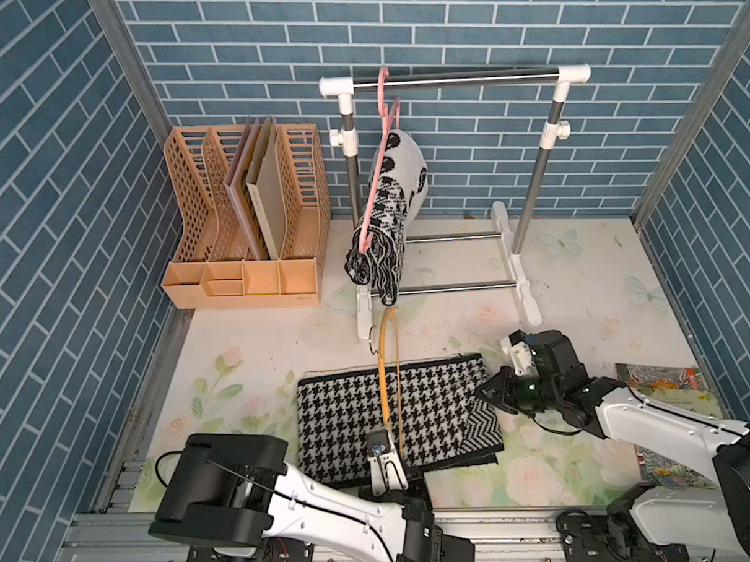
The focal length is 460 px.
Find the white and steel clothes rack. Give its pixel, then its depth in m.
(346, 142), 0.798 m
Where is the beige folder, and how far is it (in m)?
(267, 195), 0.892 m
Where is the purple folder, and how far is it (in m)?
(246, 137), 0.959 m
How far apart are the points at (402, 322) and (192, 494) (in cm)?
61.7
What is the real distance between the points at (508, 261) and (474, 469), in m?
0.48
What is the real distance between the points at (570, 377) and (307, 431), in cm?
48.2
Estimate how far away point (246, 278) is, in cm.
102.7
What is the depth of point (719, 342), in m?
0.97
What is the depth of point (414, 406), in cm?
88.1
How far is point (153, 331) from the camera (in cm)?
102.6
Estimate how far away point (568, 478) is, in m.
0.82
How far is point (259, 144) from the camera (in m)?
0.95
